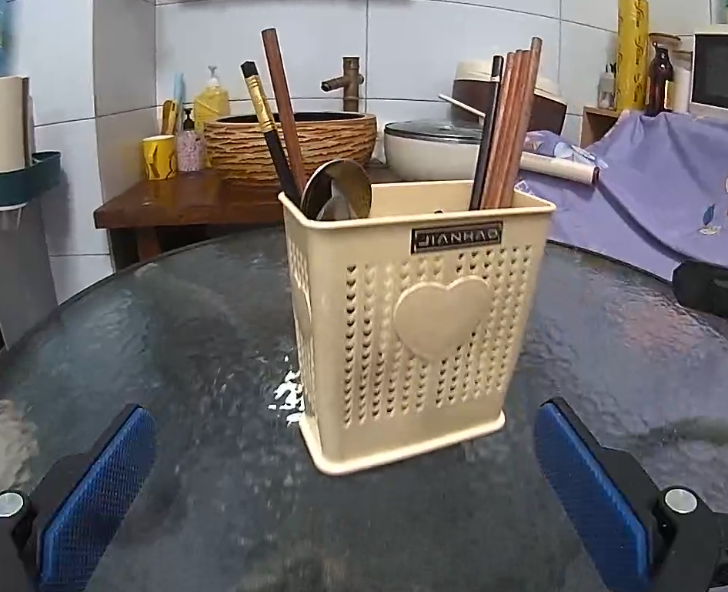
Compute the depth of the cream perforated utensil holder seen at (409, 321) in camera coordinates.

The cream perforated utensil holder seen at (409, 321) is at a depth of 0.238 metres.

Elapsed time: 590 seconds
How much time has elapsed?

The elapsed time is 590 seconds.

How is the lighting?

Fairly bright indoor lighting

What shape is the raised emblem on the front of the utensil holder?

A heart

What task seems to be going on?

The gripper seems to be approaching a utensil holder on the table, perhaps to handle it or its utensils.

Could you estimate how far the spot seen at (340, 194) is from the camera?

The depth of the spot seen at (340, 194) is 0.252 metres.

